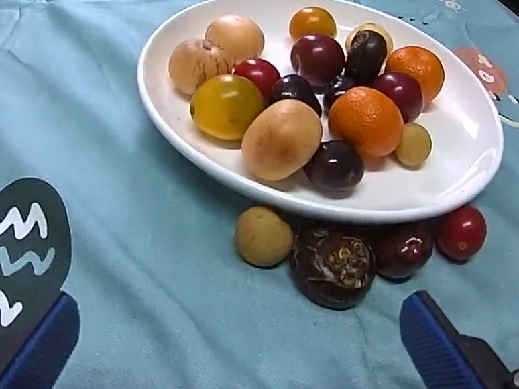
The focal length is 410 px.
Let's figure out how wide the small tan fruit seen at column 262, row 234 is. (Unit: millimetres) 28mm
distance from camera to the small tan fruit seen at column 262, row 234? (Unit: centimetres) 18.9cm
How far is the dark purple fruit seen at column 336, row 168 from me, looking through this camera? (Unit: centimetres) 21.2cm
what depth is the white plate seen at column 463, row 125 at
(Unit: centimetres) 27.6cm
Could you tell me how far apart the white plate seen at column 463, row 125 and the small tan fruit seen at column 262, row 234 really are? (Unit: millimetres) 192mm
